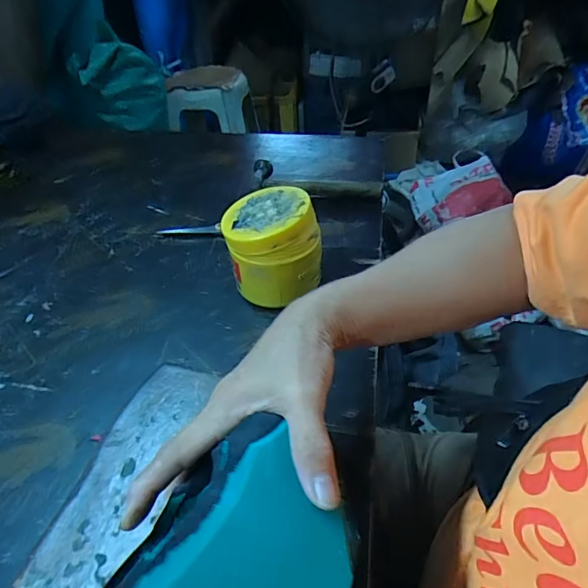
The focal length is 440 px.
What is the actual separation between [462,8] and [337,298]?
1602mm

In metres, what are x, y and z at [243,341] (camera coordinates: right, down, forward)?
(-0.051, 0.048, 0.446)

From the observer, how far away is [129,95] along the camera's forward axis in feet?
5.703

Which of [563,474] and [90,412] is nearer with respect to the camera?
[563,474]

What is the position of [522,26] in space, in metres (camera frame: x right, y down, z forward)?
(0.777, -0.908, 1.507)

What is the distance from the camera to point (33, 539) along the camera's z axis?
32.2 cm

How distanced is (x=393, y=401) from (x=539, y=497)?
2.504ft

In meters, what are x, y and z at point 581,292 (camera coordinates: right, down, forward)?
(0.180, -0.001, 0.278)

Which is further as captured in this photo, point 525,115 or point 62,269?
point 525,115

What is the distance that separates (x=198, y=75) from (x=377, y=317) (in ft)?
5.165

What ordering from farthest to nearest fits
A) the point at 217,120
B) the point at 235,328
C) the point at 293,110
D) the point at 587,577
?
the point at 293,110
the point at 217,120
the point at 235,328
the point at 587,577

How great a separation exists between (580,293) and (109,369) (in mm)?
397

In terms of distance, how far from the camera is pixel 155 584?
167mm

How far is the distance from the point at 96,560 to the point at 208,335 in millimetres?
215

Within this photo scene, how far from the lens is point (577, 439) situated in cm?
21.1

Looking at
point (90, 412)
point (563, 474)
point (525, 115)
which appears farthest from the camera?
point (525, 115)

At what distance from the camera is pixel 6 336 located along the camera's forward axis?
469 mm

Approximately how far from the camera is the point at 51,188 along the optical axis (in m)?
0.683

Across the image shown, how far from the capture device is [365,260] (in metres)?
0.521

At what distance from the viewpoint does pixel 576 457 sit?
0.676 ft

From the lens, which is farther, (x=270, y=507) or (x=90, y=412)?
(x=90, y=412)

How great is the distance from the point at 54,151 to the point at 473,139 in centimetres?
156.3

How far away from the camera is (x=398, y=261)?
12.80 inches
